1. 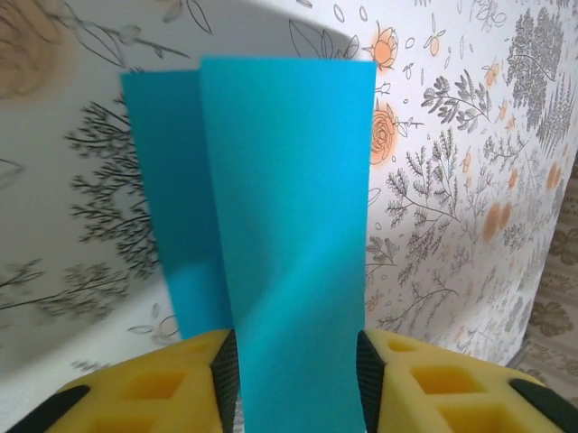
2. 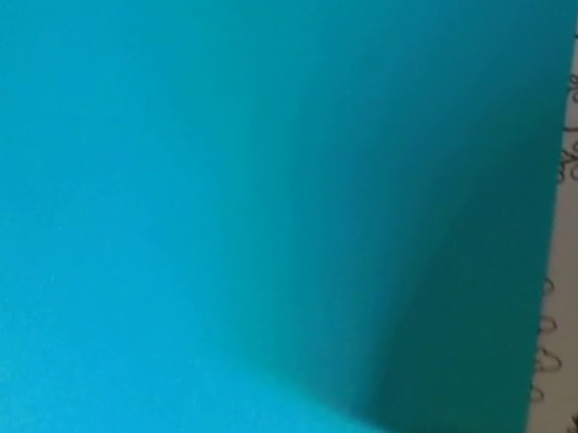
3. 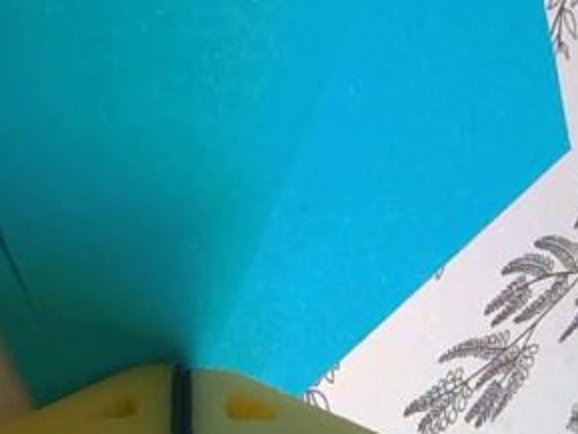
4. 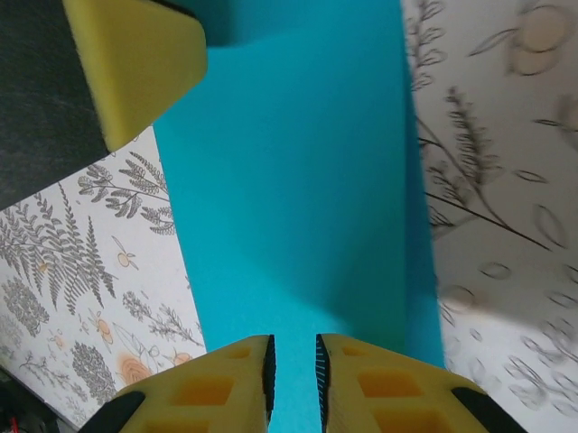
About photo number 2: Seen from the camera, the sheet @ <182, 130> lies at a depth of 0.11 m.
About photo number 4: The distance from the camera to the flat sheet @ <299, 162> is 0.11 m.
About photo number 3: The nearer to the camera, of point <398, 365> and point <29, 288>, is point <29, 288>.
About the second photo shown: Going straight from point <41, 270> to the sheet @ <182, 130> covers 0.05 m.
